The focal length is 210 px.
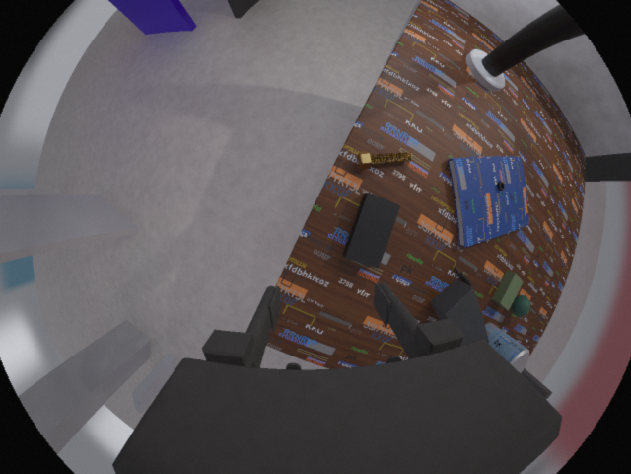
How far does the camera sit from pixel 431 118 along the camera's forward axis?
0.769 feet

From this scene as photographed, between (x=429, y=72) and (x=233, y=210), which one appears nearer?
(x=429, y=72)

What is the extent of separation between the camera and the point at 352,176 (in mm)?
246

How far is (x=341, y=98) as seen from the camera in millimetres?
979

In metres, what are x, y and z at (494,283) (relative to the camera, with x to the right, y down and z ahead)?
(0.311, 0.081, 0.266)

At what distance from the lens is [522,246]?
0.258 m

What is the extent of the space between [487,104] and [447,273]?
1.008 ft

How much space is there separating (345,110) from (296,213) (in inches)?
24.79

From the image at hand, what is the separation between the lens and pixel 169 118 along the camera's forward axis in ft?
3.199

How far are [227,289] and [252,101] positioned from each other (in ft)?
3.565

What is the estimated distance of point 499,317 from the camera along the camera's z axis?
0.902ft

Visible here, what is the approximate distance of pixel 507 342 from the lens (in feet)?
0.670

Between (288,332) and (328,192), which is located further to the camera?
(288,332)

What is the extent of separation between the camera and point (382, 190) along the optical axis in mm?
248

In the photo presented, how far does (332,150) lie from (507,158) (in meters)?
0.883

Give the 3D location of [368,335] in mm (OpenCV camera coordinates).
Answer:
(76, 141, 272)
